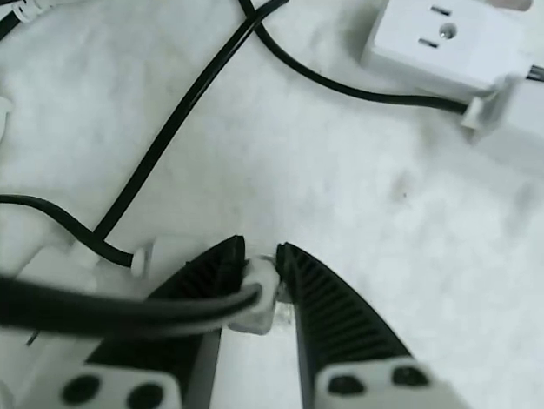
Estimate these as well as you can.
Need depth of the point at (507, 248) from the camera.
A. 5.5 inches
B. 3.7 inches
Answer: A
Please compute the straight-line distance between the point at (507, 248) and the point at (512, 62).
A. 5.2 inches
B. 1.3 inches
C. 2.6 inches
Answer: C
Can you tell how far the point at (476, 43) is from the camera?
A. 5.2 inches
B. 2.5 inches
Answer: A
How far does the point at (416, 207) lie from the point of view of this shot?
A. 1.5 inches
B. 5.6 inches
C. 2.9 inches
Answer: B
